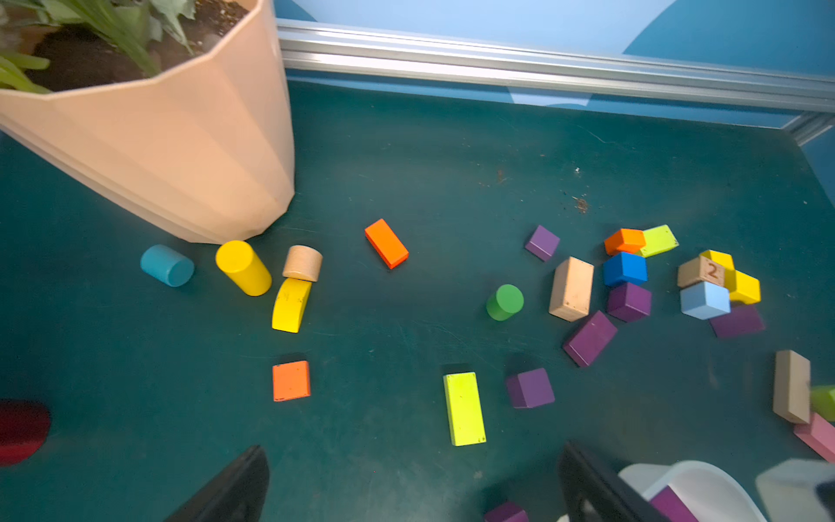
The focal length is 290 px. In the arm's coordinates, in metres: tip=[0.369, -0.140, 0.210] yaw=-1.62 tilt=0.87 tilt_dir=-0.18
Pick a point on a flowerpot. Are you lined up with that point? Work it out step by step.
Flowerpot: at (180, 149)
Spot straight below the gripper: (380, 423)
Gap right in the image ≈ -0.140 m
Gap up in the image ≈ 0.153 m
Image right, in the arm's axes = (cos(yaw), sin(yaw)) = (cos(-1.62), sin(-1.62)) = (-0.049, -0.999)
Image up, in the arm's axes = (-sin(yaw), cos(yaw)) = (0.999, -0.049)
Move = gap right × image right + gap up × image up = -0.140 × (-0.049, -0.999) + 0.153 × (0.999, -0.049) = (0.160, 0.132) m
Goal = tip + move = (0.369, -0.140) + (0.160, 0.132) = (0.529, -0.008) m
Length of the move = √(0.160² + 0.132²) = 0.207 m
Lined up (within 0.02 m)? 0.207 ≥ 0.02, so no
